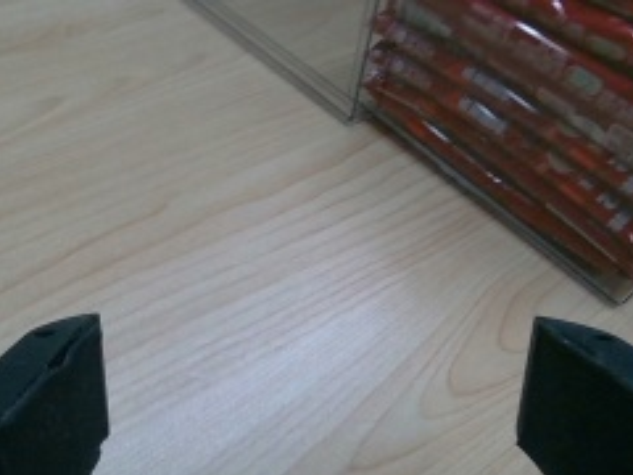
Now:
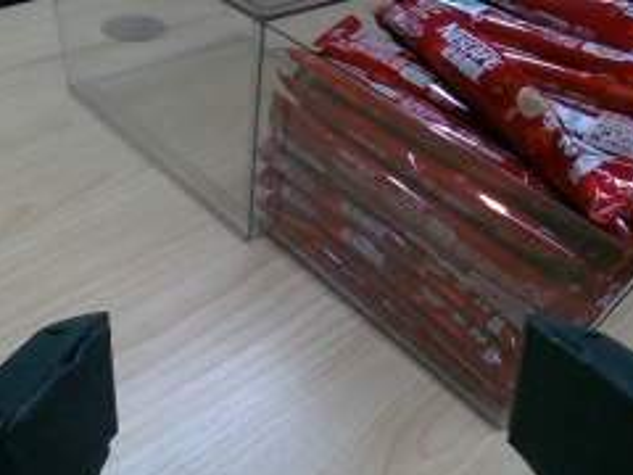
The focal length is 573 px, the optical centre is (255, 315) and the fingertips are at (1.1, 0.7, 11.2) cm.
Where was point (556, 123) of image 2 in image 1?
out of view
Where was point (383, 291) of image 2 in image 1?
[497, 167]
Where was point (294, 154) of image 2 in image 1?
[414, 21]
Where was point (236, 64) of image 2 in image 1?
out of view
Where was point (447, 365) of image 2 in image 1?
[561, 242]
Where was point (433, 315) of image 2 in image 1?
[556, 184]
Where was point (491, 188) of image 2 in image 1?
out of view
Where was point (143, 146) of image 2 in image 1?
[240, 35]
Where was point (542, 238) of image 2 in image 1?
out of view
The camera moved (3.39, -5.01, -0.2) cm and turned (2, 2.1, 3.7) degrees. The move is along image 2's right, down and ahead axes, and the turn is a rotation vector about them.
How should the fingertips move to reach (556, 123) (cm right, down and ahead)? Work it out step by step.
Match in image 1: out of view, so can't triangulate
Depth by eye ≈ 16.7 cm
Right of the camera = (x - centre x) * depth / focal length = (556 - 255) * 16.7 / 573 = 8.8 cm
Down from the camera = (y - centre y) * depth / focal length = (123 - 315) * 16.7 / 573 = -5.6 cm
Offset = (right, down, depth) - fingertips = (8.8, -5.6, 16.7) - (1.1, 0.7, 11.2) = (7.7, -6.3, 5.5) cm
Would closing now pinch that exact spot? no
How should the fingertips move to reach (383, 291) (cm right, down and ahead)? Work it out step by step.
Match in image 1: (497, 167)
Lens distortion: small
With the camera's turn undone = (497, 167) rotated by (-2, -2.1, -3.7) degrees = (462, 176)
Shift in y = 176 - 291 = -115 px
Pixels from centre = 176 - 315 = -139 px
Depth = (focal length * move down - pixels from centre * move ahead) / shift = (573 * (-5.01) - (-139) * (-0.2)) / (-115) = (-2870.73 - 27.8) / (-115) = -2898.53 / (-115) = 25.2 cm
Right of the camera = (x - centre x) * depth / focal length = (383 - 255) * 25.2 / 573 = 5.6 cm
Down from the camera = (y - centre y) * depth / focal length = (291 - 315) * 25.2 / 573 = -1.1 cm
Offset = (right, down, depth) - fingertips = (5.6, -1.1, 25.2) - (1.1, 0.7, 11.2) = (4.5, -1.8, 14.0) cm
Would closing now pinch that exact spot? no
